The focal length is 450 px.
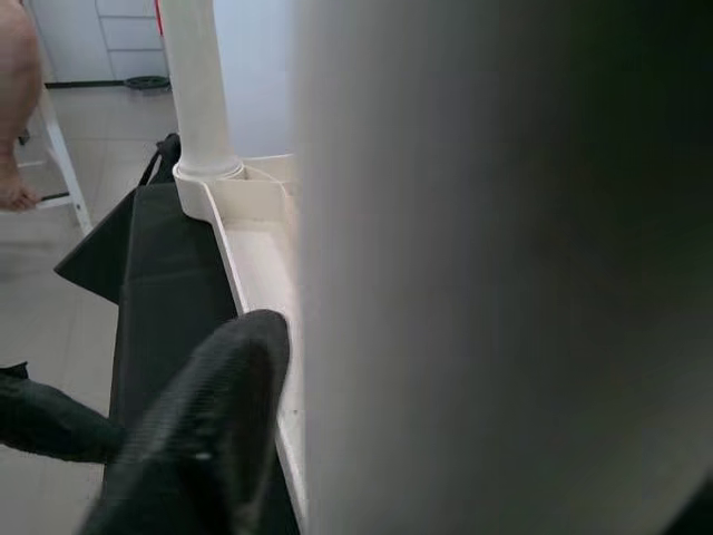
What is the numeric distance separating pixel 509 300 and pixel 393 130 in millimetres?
38

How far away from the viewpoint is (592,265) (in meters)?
0.074

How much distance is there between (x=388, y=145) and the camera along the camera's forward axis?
2.42 inches

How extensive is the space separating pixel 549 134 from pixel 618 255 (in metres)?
0.023

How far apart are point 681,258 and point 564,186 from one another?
0.024 m

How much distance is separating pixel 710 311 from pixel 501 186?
43mm

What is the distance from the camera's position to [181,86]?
36.7 centimetres

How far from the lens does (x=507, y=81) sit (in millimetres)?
61

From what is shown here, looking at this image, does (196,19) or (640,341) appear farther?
(196,19)

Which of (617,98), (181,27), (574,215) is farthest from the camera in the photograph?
(181,27)

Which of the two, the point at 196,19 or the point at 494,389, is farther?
the point at 196,19

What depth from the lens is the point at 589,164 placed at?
0.216ft

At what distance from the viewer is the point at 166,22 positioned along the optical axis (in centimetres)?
34.0

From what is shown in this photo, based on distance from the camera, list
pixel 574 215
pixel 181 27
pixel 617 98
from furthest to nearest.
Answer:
1. pixel 181 27
2. pixel 574 215
3. pixel 617 98

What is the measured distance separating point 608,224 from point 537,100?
0.075 ft

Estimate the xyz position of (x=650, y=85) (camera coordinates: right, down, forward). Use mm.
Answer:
(32, -19, 48)

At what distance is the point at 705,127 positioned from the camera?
65 millimetres

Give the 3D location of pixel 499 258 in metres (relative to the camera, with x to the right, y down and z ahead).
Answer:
(0.025, -0.001, 0.078)

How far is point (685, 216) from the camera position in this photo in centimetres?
7.0

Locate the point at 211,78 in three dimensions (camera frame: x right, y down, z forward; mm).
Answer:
(-121, -153, 372)

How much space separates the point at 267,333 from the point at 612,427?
6.4 centimetres

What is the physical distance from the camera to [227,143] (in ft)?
1.335

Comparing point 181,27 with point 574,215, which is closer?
point 574,215
